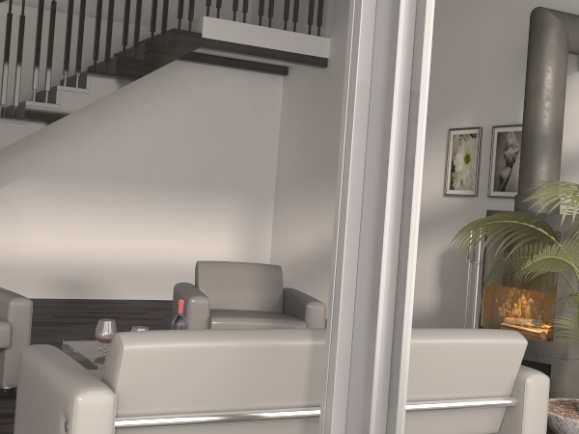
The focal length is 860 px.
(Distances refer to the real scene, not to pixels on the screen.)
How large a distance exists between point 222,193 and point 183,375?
6940 millimetres

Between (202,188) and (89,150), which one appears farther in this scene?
(202,188)

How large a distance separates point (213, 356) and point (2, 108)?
5.42 metres

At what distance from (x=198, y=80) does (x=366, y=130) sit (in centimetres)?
709

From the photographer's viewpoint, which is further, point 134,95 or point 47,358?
point 134,95

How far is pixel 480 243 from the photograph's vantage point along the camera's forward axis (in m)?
6.51

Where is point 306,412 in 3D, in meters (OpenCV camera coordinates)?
(0.06, 0.73, 3.21)

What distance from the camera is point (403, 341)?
2.69m

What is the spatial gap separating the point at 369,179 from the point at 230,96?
7.26 m

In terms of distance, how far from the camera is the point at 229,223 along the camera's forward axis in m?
9.88

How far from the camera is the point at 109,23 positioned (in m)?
8.07

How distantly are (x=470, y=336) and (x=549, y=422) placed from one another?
1387 mm

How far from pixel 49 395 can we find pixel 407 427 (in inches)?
57.2

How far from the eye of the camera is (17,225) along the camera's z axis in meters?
8.70

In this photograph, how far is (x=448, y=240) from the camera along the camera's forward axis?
7.40m

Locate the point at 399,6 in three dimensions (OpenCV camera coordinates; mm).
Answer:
(339, -649, 2627)

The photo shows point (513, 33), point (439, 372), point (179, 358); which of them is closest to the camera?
point (179, 358)

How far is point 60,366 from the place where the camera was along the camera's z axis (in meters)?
3.03

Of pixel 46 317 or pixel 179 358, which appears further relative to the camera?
pixel 46 317

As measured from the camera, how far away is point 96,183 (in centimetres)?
909

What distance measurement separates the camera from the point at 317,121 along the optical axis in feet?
30.8

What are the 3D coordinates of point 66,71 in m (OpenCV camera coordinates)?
(-2.09, -1.36, 7.89)

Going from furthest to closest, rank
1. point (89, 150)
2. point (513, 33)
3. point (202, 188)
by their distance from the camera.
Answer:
point (202, 188)
point (89, 150)
point (513, 33)
